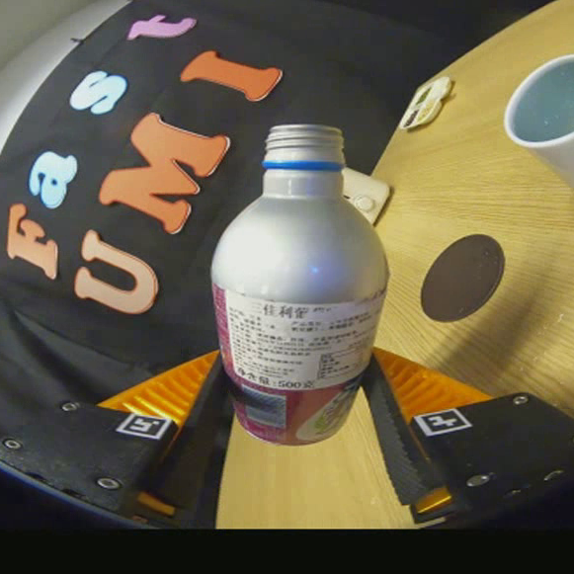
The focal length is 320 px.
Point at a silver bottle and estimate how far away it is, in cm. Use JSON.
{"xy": [299, 270], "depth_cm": 9.1}
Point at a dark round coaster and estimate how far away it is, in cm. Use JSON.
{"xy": [466, 292], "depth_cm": 21.4}
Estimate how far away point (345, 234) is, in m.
0.097
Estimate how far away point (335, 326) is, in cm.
9.5
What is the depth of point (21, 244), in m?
0.833
